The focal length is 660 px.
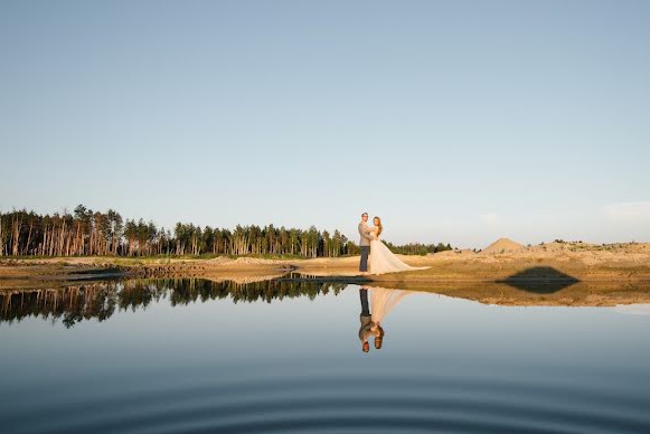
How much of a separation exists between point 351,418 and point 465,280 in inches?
1060

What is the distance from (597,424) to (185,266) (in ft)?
234

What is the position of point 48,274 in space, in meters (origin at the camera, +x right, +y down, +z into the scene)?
(-22.72, 4.74, 56.40)

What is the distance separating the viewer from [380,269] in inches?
1566

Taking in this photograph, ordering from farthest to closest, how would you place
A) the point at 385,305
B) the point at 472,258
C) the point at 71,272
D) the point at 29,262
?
the point at 29,262
the point at 71,272
the point at 472,258
the point at 385,305

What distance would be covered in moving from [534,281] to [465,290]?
5947mm

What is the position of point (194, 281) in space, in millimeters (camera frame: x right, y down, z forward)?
(-9201, 4560, 47639)

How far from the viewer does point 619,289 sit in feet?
90.3

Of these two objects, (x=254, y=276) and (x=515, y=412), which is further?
(x=254, y=276)

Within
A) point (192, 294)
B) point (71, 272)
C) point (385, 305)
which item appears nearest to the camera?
point (385, 305)

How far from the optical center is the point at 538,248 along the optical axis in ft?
184

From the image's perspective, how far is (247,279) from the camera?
49.5m

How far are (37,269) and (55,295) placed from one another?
33490mm

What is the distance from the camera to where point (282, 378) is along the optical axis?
11.2m

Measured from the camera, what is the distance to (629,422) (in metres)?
8.06

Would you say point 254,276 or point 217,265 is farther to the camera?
point 217,265

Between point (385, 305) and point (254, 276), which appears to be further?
point (254, 276)

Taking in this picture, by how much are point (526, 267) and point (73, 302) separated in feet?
78.6

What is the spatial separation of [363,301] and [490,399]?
15.4 meters

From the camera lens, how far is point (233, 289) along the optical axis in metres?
36.9

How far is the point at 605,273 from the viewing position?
111ft

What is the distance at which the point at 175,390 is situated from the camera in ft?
34.9

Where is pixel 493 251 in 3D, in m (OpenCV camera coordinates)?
(17.14, 3.50, 65.65)
